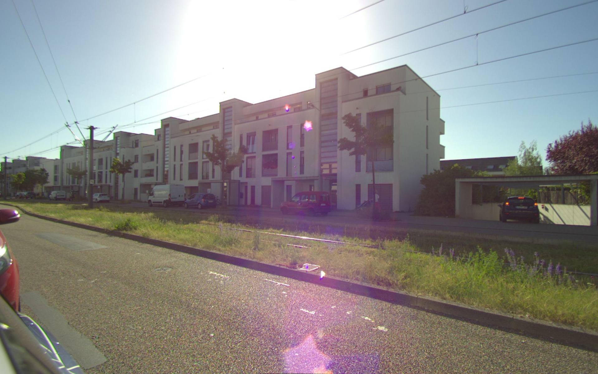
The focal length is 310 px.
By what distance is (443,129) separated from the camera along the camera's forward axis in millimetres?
36151

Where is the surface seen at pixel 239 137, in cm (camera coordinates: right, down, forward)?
(-674, -583, 3849)

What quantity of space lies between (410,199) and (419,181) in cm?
296

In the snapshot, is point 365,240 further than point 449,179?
No

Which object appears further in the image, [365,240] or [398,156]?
[398,156]

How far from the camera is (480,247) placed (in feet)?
28.7

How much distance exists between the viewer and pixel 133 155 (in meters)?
60.4

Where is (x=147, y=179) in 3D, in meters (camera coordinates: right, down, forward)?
(-26.77, -1.13, 56.57)

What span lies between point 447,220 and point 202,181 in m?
33.1

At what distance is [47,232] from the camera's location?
11.7 meters

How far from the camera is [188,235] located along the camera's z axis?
32.2 feet

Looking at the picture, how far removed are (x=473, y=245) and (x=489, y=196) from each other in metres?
20.2

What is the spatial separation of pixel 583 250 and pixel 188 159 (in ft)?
145

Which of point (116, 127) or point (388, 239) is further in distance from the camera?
point (116, 127)

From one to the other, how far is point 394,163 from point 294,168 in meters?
10.8

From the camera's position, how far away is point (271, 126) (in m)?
34.9

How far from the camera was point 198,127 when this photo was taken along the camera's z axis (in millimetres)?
46787

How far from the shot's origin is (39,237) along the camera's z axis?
10.2 m

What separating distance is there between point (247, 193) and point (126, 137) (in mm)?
38110

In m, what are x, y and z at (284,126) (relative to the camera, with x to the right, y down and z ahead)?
(-1.04, -6.27, 33.61)

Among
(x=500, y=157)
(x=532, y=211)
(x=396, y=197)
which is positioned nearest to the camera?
(x=532, y=211)

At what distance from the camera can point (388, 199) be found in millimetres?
26078

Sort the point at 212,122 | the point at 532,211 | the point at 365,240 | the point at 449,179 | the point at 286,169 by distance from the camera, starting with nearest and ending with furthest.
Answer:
the point at 365,240, the point at 532,211, the point at 449,179, the point at 286,169, the point at 212,122
